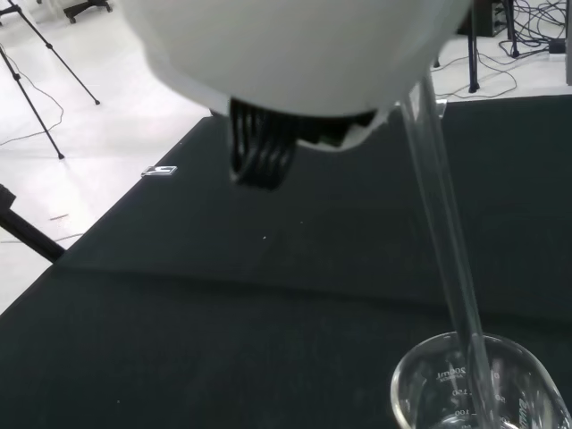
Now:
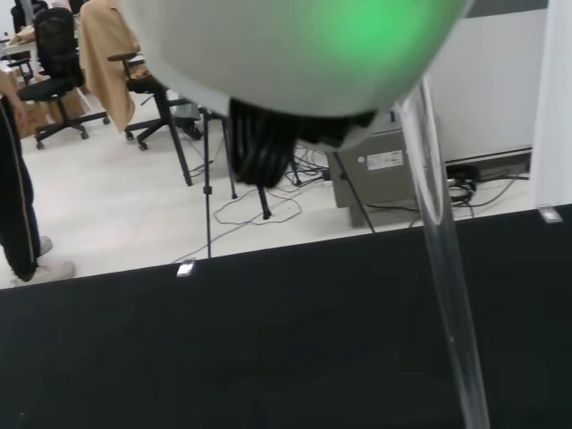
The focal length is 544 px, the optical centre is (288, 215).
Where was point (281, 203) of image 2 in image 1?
[493, 75]
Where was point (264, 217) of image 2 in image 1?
[471, 90]
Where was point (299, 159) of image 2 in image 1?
[522, 26]
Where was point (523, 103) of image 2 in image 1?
out of view
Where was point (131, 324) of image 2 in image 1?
[378, 162]
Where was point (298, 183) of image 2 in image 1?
[515, 55]
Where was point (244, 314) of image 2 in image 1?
[527, 166]
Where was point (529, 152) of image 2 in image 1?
out of view
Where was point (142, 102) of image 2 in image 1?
out of view
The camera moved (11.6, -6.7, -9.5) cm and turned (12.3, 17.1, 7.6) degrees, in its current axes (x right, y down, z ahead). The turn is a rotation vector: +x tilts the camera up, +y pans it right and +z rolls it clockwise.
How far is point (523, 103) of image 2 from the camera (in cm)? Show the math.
Match in image 1: out of view, so can't triangulate
Depth ≈ 230.9 cm
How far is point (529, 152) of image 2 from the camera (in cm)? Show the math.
Match in image 1: out of view, so can't triangulate
Depth ≈ 243.6 cm
